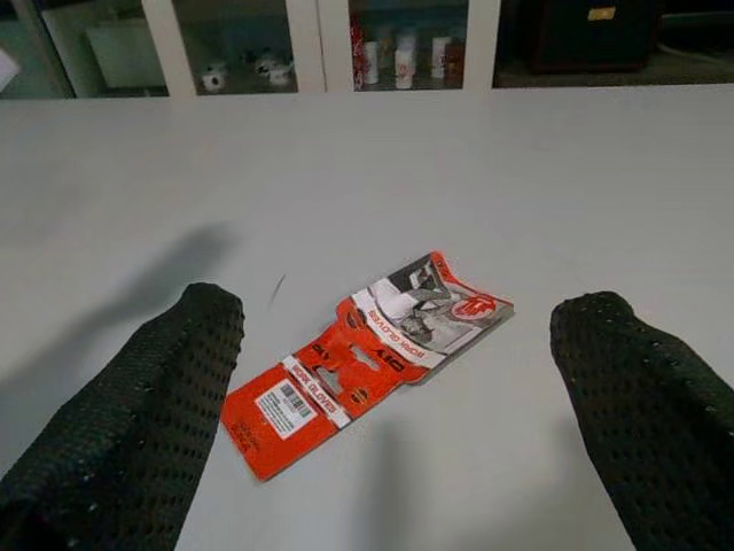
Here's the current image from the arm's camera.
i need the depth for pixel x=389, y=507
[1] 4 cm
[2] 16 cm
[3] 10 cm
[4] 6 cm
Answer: [2] 16 cm
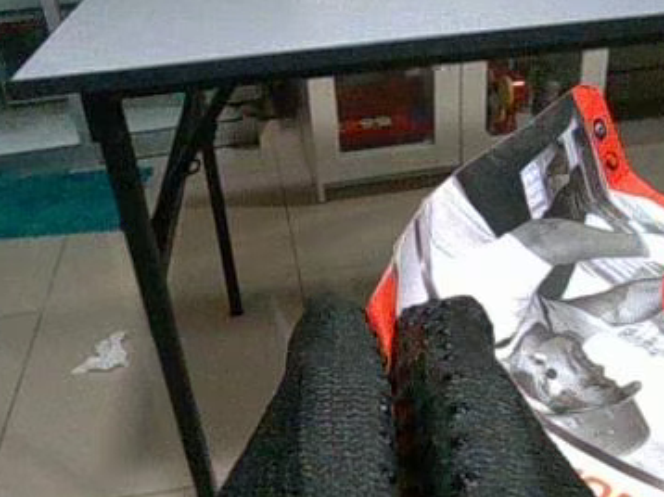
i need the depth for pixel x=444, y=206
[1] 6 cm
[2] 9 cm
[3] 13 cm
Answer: [3] 13 cm
